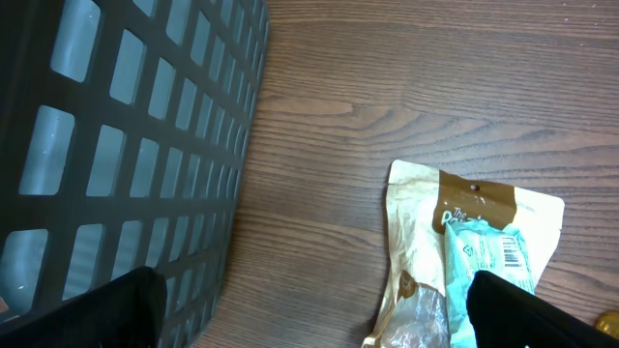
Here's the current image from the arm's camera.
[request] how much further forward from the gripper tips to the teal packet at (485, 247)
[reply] 12.5 cm
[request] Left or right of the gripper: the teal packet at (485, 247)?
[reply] right
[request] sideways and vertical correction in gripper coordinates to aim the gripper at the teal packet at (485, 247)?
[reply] right by 13.8 cm, down by 8.8 cm
